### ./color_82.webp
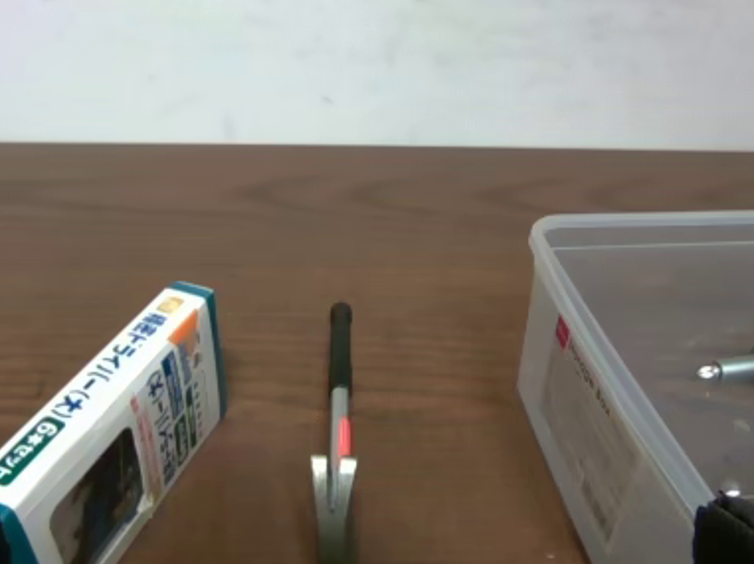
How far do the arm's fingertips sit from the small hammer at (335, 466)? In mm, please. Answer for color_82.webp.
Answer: 145 mm
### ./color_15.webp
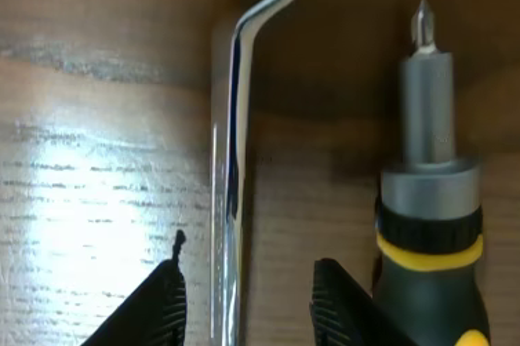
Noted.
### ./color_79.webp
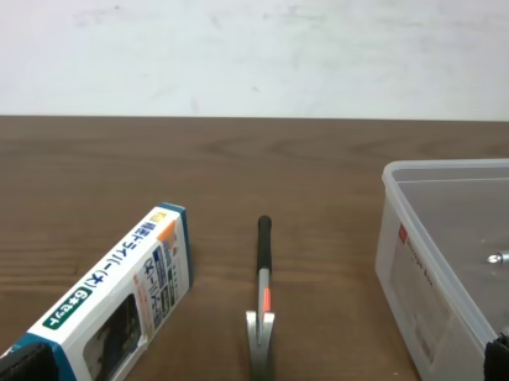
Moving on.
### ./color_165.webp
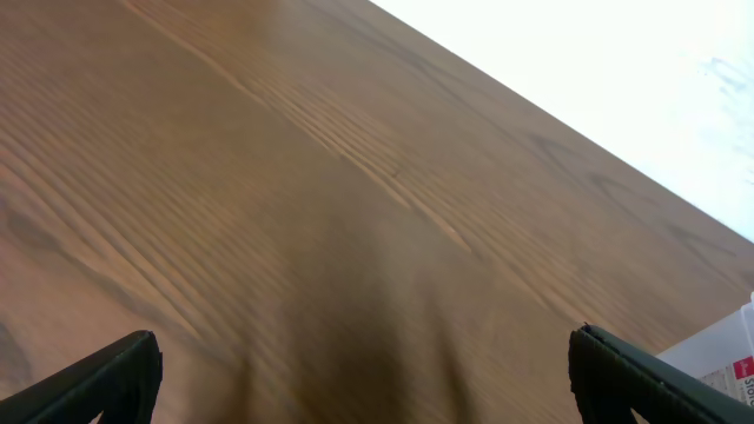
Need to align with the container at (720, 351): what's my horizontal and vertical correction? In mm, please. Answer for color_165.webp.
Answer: 216 mm to the right; 112 mm down
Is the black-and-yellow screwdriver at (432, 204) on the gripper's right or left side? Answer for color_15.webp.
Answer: right
